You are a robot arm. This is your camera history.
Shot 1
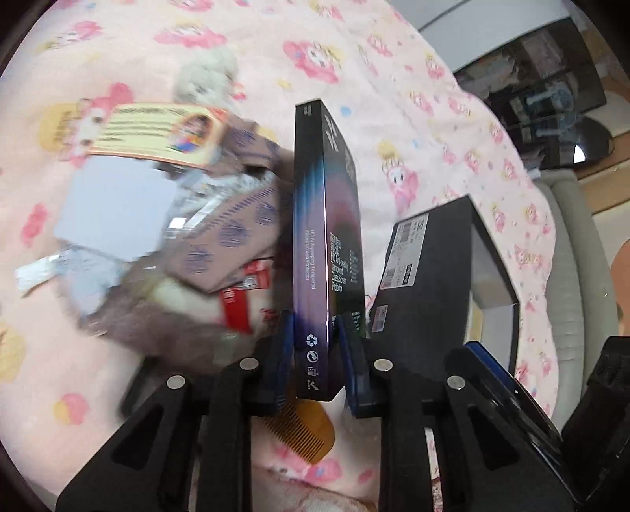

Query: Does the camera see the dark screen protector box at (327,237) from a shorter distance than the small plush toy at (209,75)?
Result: Yes
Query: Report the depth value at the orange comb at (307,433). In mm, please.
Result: The camera depth at the orange comb at (307,433) is 154 mm.
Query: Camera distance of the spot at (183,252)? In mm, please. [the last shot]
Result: The photo places the spot at (183,252) at a depth of 127 mm.
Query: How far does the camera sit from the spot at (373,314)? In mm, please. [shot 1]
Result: The range from the camera to the spot at (373,314) is 244 mm.
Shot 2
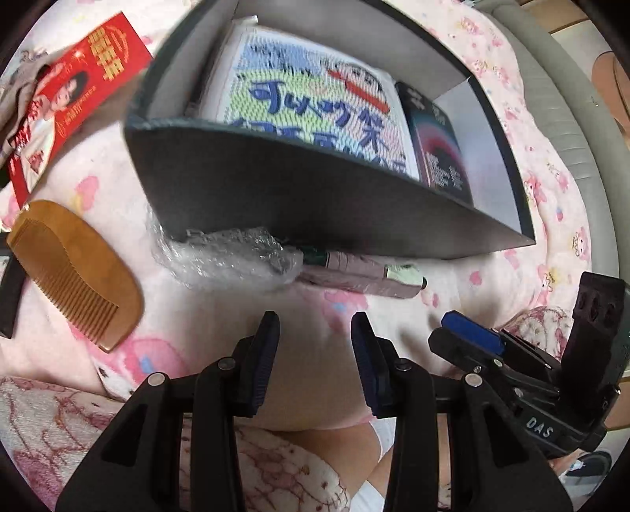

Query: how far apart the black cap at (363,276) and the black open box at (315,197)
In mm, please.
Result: The distance of the black cap at (363,276) from the black open box at (315,197) is about 86 mm.
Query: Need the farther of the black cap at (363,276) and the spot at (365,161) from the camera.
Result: Comparing the black cap at (363,276) with the spot at (365,161), the object at greater depth is the black cap at (363,276).
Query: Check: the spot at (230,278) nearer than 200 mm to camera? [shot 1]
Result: Yes
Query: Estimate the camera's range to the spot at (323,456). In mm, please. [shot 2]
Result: The distance between the camera and the spot at (323,456) comes out to 123 mm.
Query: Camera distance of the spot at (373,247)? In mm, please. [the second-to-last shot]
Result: The camera depth at the spot at (373,247) is 251 mm.
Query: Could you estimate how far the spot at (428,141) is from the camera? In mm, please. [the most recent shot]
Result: The distance between the lens and the spot at (428,141) is 196 mm.
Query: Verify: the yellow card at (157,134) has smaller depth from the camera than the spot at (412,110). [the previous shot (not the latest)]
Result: Yes
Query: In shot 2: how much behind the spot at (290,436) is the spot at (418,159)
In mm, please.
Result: Along the optical axis, the spot at (418,159) is offset behind the spot at (290,436) by 52 mm.
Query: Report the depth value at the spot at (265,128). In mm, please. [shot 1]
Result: Judging by eye, the spot at (265,128) is 204 mm from the camera.
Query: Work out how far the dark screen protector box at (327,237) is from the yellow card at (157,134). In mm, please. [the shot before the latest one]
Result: Straight-line distance, the dark screen protector box at (327,237) to the yellow card at (157,134): 138 mm.
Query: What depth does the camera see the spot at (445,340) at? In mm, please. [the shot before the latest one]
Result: The spot at (445,340) lies at roughly 161 mm from the camera.
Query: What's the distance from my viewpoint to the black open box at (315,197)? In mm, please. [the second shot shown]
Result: The black open box at (315,197) has a depth from the camera of 82 mm.
